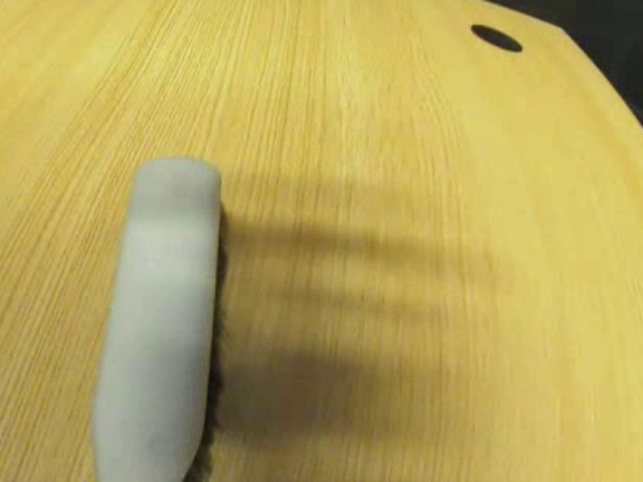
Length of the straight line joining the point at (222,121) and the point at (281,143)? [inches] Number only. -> 1.5
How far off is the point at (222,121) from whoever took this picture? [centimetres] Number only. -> 28.1
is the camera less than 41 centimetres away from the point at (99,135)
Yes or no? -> Yes.
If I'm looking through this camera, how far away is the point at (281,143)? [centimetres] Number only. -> 27.7
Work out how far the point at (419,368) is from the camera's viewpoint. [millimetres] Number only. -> 207
